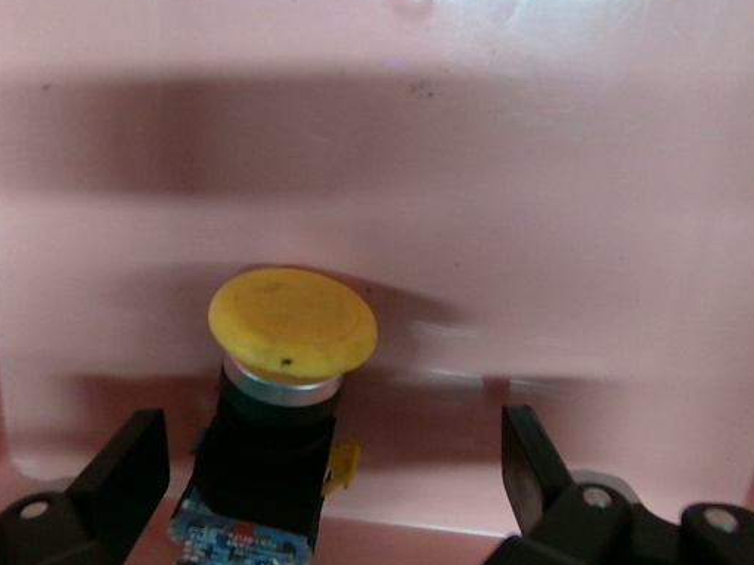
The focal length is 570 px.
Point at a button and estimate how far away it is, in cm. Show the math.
Location: (289, 332)
Edge pixels: (210, 325), (377, 325)
Size in the image = 377 − 210 = 167 px
Physical size ≈ 3.9 cm
Distance = focal length × physical size ÷ size in the image = 570 × 3.9 ÷ 167 = 13.3 cm
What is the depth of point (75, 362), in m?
0.16
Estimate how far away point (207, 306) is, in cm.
15.6
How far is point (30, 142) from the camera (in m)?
0.15
